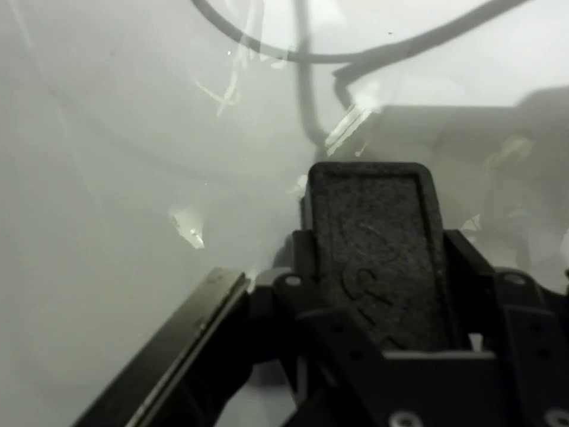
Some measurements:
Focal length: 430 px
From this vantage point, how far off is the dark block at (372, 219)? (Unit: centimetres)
16.0cm.

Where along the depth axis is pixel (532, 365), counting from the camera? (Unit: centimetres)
8.3cm.

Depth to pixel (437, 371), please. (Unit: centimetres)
9.1cm.

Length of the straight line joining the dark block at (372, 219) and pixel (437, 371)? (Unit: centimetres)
7.6cm.

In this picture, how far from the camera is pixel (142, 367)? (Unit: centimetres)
9.0cm.

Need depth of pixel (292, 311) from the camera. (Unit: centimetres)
10.6cm.

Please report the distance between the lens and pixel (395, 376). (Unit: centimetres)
7.9cm.

